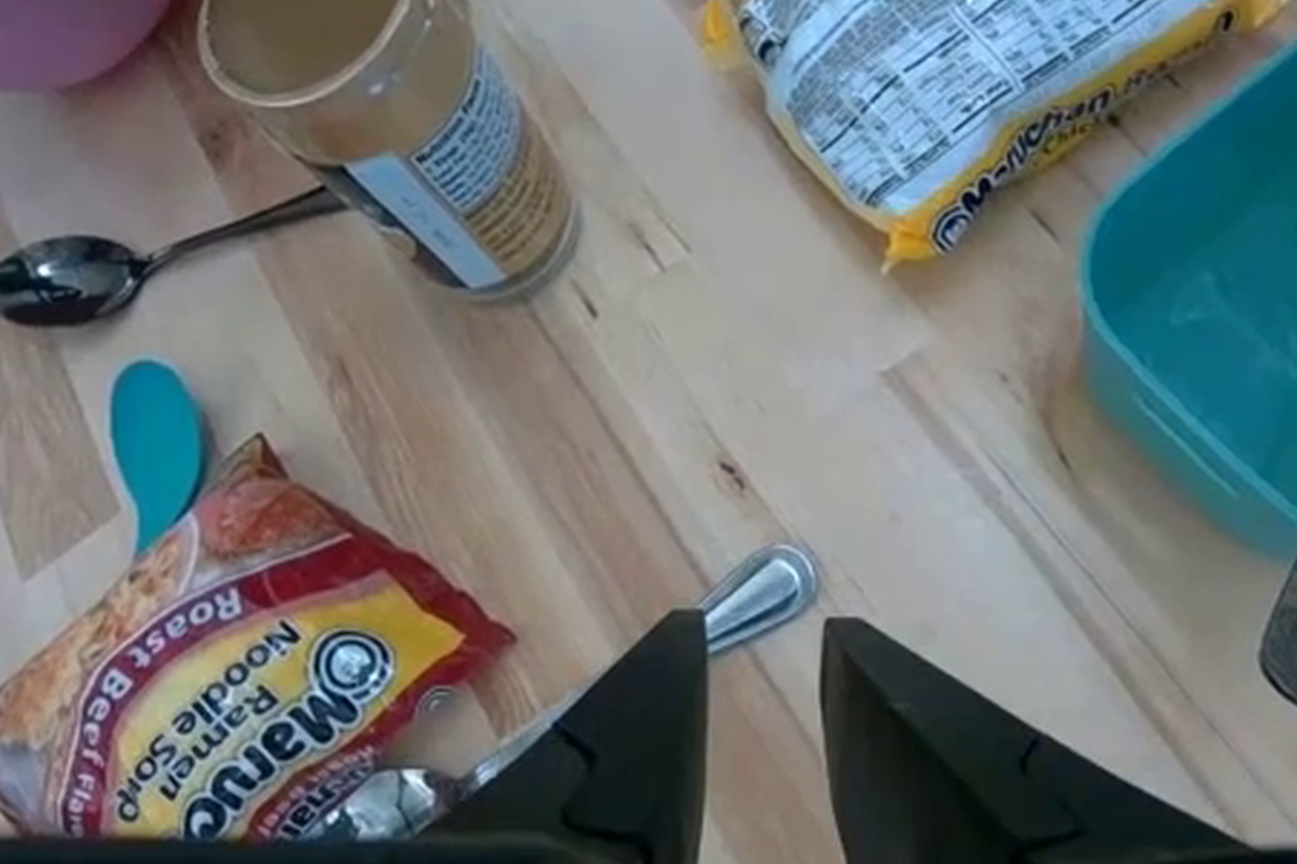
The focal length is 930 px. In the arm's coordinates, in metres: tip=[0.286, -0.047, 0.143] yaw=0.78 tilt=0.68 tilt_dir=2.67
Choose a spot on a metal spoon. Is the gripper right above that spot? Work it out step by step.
Metal spoon: pixel (767, 592)
Where the gripper would land: (860, 717)
Gap right in the image ≈ -0.025 m
Gap up in the image ≈ 0.035 m
Image right, in the arm's axes = (cos(yaw), sin(yaw)) = (cos(0.78), sin(0.78)) = (0.711, 0.703)
Image up, in the arm's axes = (-sin(yaw), cos(yaw)) = (-0.703, 0.711)
Move = gap right × image right + gap up × image up = -0.025 × (0.711, 0.703) + 0.035 × (-0.703, 0.711) = (-0.042, 0.007) m
Goal = tip + move = (0.286, -0.047) + (-0.042, 0.007) = (0.244, -0.040) m
Distance to move = √((-0.042)² + 0.007²) = 0.043 m
Lined up (within 0.02 m)? 0.043 ≥ 0.02, so no
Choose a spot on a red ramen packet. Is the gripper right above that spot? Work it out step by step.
Red ramen packet: pixel (199, 719)
Where the gripper would land: (860, 717)
Gap right in the image ≈ -0.172 m
Gap up in the image ≈ -0.002 m
Image right, in the arm's axes = (cos(yaw), sin(yaw)) = (cos(0.78), sin(0.78)) = (0.711, 0.703)
Image up, in the arm's axes = (-sin(yaw), cos(yaw)) = (-0.703, 0.711)
Move = gap right × image right + gap up × image up = -0.172 × (0.711, 0.703) + (-0.002) × (-0.703, 0.711) = (-0.121, -0.122) m
Goal = tip + move = (0.286, -0.047) + (-0.121, -0.122) = (0.165, -0.169) m
Distance to move = √((-0.121)² + (-0.122)²) = 0.172 m
Lined up (within 0.02 m)? 0.172 ≥ 0.02, so no
